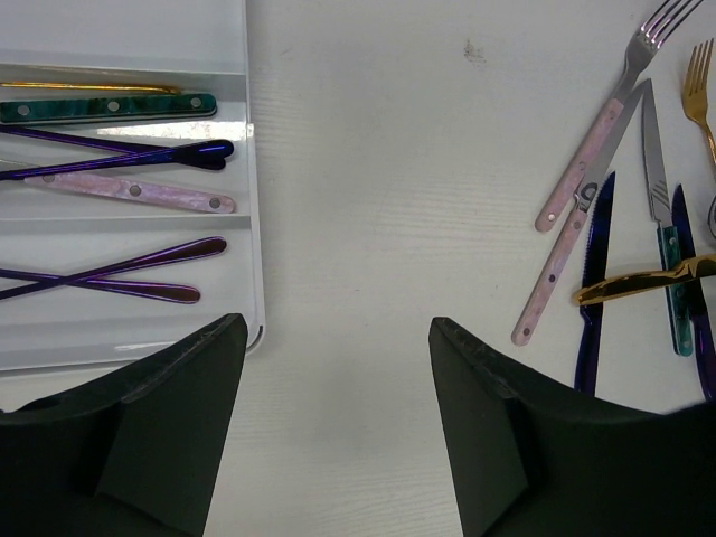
Input: To crop the pink-handled fork @ (x=604, y=134) out of the photo while keeping the pink-handled knife @ (x=571, y=241), which edge should you trim from: top or bottom?
Output: Top.
Input: Moving the dark blue knife @ (x=593, y=269) the least distance sideways to touch a side border, which border, left or right, would it touch?
Output: Right.
Input: If you stood in front of the camera facing into its lens, which hand would be on the side of the pink-handled knife @ (x=571, y=241): right or left?
Output: Left.
Input: To set a sponge in the opposite half of the image from the pink-handled knife @ (x=571, y=241), should the robot put it in the left or right half?
Output: Left.
Input: Is the pink-handled fork @ (x=604, y=134) closer to the image's right edge than to its left edge?
Output: Yes.
